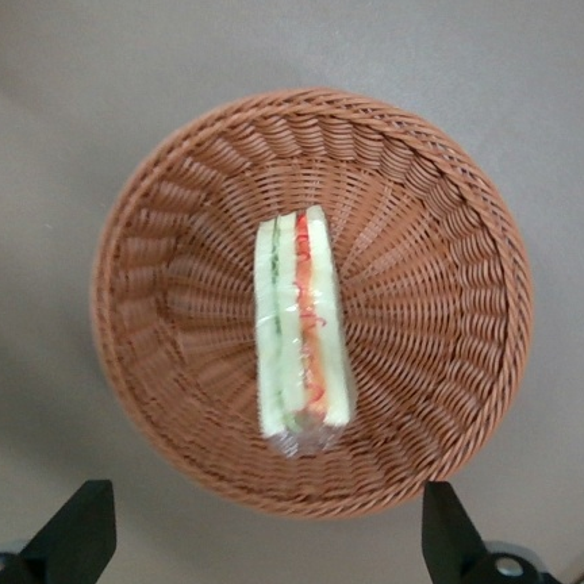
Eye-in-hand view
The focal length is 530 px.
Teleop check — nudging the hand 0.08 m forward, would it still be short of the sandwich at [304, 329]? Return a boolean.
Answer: true
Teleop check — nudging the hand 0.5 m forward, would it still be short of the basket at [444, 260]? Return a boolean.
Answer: false
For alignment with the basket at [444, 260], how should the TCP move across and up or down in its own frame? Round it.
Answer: 11 cm to the right, 6 cm up
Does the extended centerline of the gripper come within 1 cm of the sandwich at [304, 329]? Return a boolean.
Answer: false
